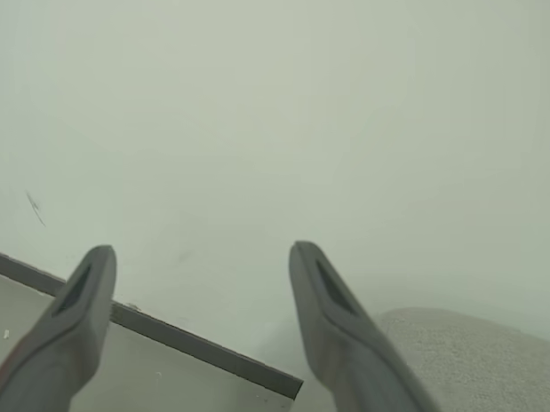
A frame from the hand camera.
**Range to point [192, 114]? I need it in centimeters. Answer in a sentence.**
The camera is 49.6 centimeters from point [192, 114].

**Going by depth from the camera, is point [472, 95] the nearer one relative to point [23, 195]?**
yep

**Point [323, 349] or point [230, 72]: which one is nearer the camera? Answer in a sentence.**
It's point [323, 349].

